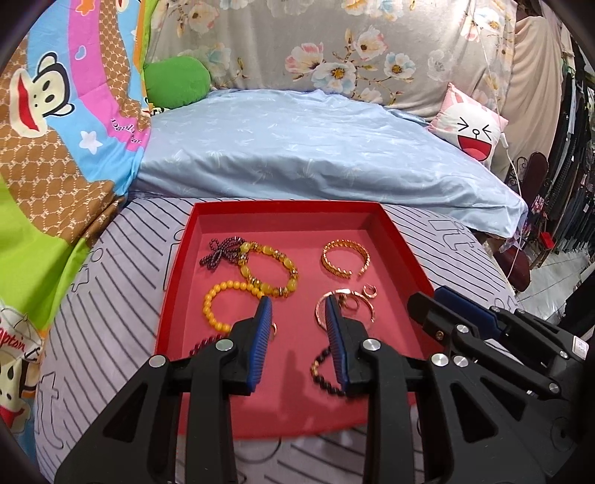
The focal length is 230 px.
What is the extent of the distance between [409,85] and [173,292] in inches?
51.50

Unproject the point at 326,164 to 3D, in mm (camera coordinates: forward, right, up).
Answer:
(415, 55, 147)

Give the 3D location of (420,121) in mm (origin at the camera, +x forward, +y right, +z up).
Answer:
(940, 637, 622)

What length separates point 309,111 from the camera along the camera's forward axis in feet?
2.377

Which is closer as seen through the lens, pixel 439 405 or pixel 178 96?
pixel 439 405

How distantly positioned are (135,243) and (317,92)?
103.3 cm

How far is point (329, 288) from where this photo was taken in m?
0.244

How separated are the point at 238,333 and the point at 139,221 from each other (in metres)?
0.308

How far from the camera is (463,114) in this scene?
2.472 feet

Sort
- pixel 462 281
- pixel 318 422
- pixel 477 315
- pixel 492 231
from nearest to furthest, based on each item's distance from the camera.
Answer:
1. pixel 477 315
2. pixel 318 422
3. pixel 462 281
4. pixel 492 231

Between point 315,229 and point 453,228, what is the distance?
281 mm

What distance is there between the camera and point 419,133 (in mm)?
810

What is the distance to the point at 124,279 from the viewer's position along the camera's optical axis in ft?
0.708

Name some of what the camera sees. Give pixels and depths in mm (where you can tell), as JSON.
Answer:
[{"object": "pink rabbit pillow", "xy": [470, 129], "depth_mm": 748}, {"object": "light blue quilt", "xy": [305, 149], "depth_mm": 441}, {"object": "green cushion", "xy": [175, 80], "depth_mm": 676}, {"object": "yellow stone bracelet", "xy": [270, 274]}, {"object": "red tray", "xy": [179, 257], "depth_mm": 196}, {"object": "gold cuff", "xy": [346, 258], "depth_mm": 278}]

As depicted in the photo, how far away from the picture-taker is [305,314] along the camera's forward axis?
218mm

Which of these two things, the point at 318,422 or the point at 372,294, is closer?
the point at 318,422

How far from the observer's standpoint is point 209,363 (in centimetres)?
6.5

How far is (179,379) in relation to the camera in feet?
0.201
